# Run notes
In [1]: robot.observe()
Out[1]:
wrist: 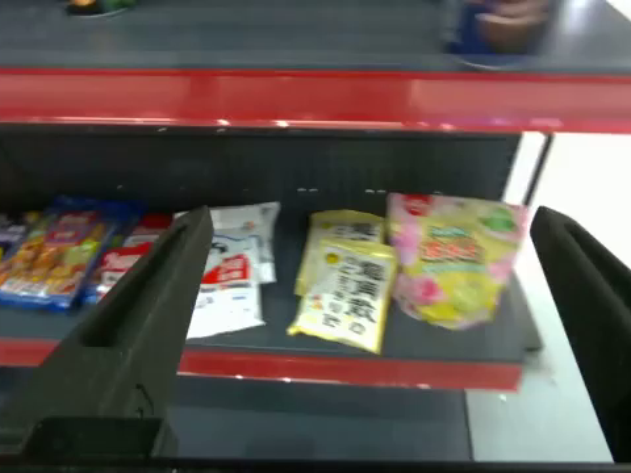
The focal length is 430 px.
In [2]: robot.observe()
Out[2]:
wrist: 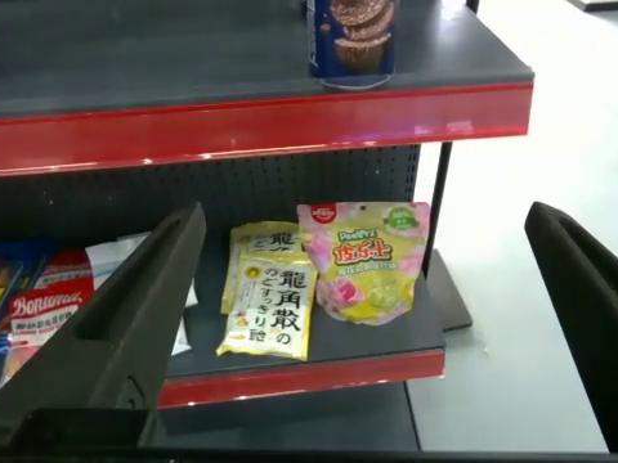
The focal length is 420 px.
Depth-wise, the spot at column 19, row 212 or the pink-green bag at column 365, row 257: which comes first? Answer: the pink-green bag at column 365, row 257
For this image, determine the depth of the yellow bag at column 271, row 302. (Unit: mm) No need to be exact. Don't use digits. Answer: six hundred seventy-five millimetres
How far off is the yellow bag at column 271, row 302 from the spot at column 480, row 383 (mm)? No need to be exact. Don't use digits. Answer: seven hundred seventy-one millimetres
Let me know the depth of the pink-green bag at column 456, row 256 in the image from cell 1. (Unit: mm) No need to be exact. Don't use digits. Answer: five hundred eighty-three millimetres
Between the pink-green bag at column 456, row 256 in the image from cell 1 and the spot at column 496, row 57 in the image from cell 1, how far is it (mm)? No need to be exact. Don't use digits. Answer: three hundred thirty-three millimetres
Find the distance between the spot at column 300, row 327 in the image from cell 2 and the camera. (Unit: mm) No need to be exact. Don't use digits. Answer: six hundred forty-seven millimetres
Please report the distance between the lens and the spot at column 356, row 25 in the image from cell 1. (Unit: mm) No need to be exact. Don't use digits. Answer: three hundred eighty-one millimetres
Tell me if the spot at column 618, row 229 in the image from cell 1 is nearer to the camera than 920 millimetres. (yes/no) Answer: no
